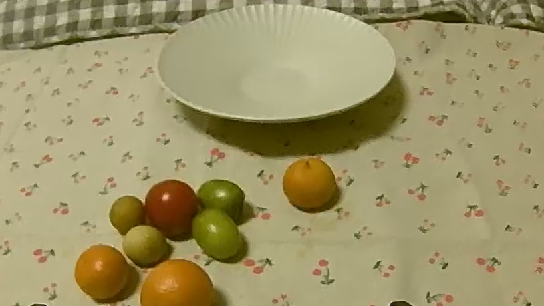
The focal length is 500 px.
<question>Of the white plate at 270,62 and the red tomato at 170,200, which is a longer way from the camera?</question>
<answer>the white plate</answer>
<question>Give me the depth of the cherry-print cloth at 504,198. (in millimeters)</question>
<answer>~330 millimeters</answer>
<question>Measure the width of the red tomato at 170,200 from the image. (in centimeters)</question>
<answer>~3.4 centimeters</answer>
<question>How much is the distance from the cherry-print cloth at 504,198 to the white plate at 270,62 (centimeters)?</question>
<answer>~26.0 centimeters</answer>
